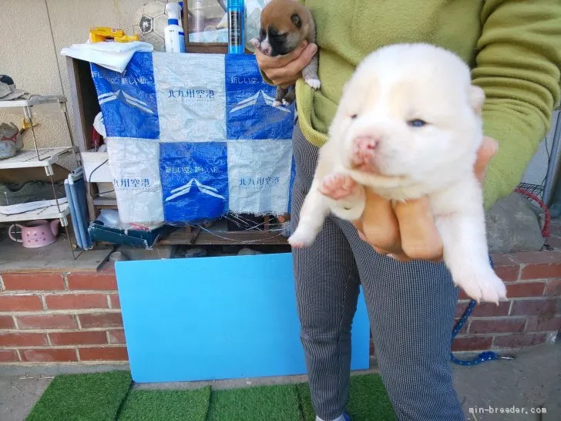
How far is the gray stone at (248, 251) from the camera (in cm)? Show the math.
Endpoints: (237, 252), (261, 252)
Real size ≈ 15.3 cm
Apparent size = 261 - 237 = 24 px
Focal length ≈ 380 px
Depth = focal length * real size / apparent size = 380 * 15.3 / 24 = 242.2 cm
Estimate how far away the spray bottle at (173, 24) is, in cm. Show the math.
Endpoints: (172, 1), (175, 52)
Real size ≈ 28.1 cm
Apparent size = sqrt((175 - 172)^2 + (52 - 1)^2) = 51 px
Depth = focal length * real size / apparent size = 380 * 28.1 / 51 = 209.4 cm
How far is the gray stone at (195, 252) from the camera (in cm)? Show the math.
Endpoints: (184, 253), (207, 252)
Real size ≈ 14.4 cm
Apparent size = sqrt((207 - 184)^2 + (253 - 252)^2) = 23 px
Depth = focal length * real size / apparent size = 380 * 14.4 / 23 = 237.9 cm
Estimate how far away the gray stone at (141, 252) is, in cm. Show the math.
Endpoints: (118, 250), (173, 248)
Real size ≈ 34.0 cm
Apparent size = sqrt((173 - 118)^2 + (250 - 248)^2) = 55 px
Depth = focal length * real size / apparent size = 380 * 34.0 / 55 = 234.9 cm
